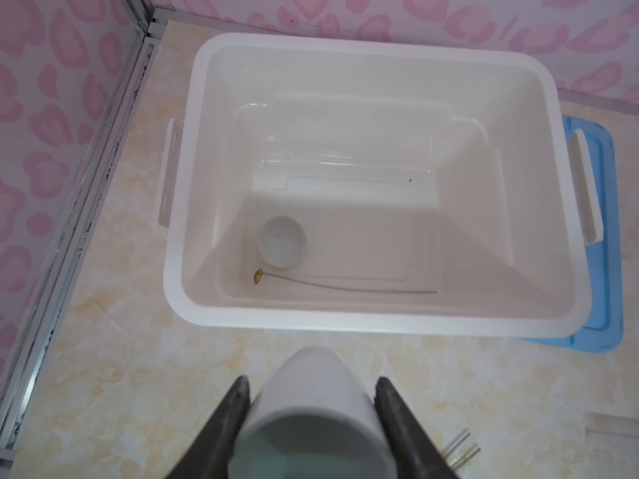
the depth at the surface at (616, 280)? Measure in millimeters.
around 386 mm

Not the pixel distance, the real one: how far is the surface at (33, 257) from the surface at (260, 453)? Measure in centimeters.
around 49.9 cm

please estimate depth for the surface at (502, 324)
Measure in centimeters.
around 20.3 cm

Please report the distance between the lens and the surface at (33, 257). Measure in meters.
around 0.371 m

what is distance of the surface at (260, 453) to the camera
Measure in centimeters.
around 6.8 cm

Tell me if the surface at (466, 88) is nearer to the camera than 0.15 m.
no

